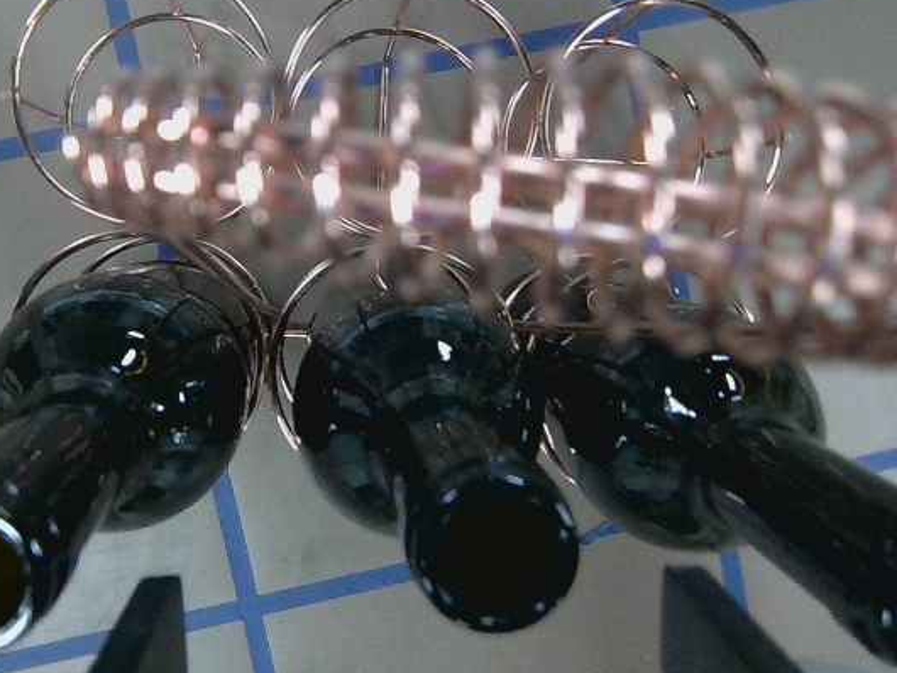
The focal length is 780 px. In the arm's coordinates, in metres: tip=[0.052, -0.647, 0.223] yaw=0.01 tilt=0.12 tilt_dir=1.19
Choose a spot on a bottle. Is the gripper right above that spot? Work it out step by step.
Bottle: pixel (121, 379)
Where the gripper would land: (396, 522)
Gap right in the picture ≈ -0.067 m
Gap up in the picture ≈ 0.042 m
Picture right, in the arm's axes = (cos(yaw), sin(yaw)) = (cos(0.01), sin(0.01)) = (1.000, 0.010)
Picture up, in the arm's axes = (-sin(yaw), cos(yaw)) = (-0.010, 1.000)
Move = gap right × picture right + gap up × picture up = -0.067 × (1.000, 0.010) + 0.042 × (-0.010, 1.000) = (-0.067, 0.041) m
New position = tip + move = (0.052, -0.647) + (-0.067, 0.041) = (-0.015, -0.606) m
Distance to move = √((-0.067)² + 0.041²) = 0.079 m
Lined up (within 0.02 m)? 0.079 ≥ 0.02, so no
